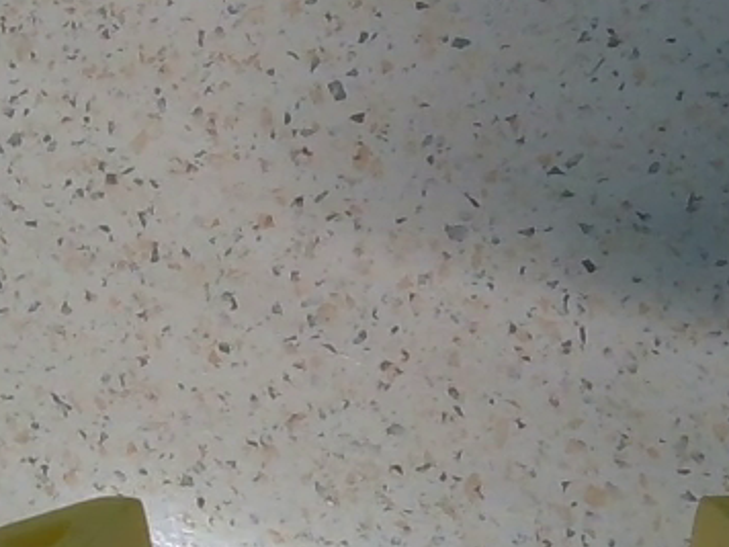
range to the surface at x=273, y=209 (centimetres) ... 17.5
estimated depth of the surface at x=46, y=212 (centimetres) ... 19.4
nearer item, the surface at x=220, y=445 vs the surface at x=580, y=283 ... surface at x=580, y=283
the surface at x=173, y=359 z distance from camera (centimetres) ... 18.3
